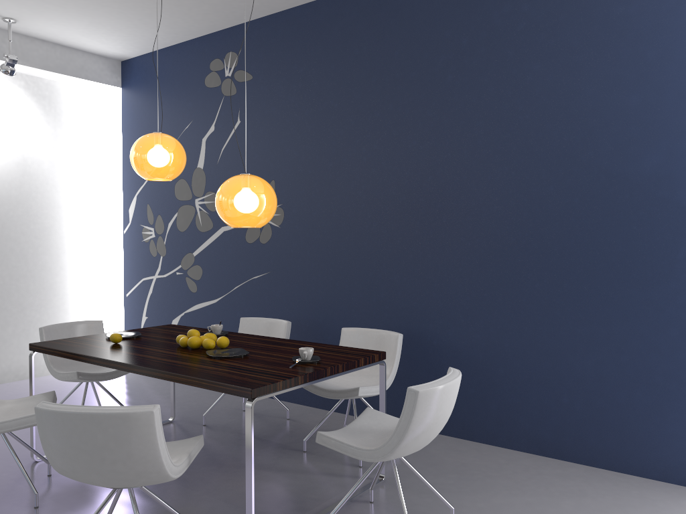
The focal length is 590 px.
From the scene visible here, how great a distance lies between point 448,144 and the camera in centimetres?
435

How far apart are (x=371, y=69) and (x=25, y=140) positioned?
3.85m

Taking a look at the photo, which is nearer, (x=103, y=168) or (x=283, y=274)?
(x=283, y=274)

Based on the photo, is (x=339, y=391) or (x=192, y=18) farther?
(x=192, y=18)

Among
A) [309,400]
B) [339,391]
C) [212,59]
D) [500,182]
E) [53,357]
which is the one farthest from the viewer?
[212,59]

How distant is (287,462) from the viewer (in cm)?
388

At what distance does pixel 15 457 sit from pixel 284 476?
1.52 metres

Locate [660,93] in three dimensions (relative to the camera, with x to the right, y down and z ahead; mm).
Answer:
(1882, -970, 3517)

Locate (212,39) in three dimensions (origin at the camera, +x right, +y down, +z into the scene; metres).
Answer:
(-1.29, -2.14, 5.84)

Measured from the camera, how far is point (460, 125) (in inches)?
169

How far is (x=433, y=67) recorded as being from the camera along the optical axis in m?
4.41

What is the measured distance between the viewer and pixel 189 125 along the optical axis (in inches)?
239

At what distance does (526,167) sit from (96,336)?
3178 millimetres

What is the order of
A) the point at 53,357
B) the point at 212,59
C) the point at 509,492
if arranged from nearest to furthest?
the point at 509,492 < the point at 53,357 < the point at 212,59

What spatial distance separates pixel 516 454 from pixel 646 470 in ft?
2.60

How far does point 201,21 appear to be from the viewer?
5.53 meters

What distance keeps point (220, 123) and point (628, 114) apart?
145 inches

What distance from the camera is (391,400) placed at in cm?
469

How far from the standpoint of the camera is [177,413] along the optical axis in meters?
4.99

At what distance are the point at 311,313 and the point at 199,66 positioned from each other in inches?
110

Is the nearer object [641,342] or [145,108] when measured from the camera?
[641,342]

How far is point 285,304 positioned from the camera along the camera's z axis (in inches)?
210

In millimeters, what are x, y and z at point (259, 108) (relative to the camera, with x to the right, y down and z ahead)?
(-769, -1374, 5477)
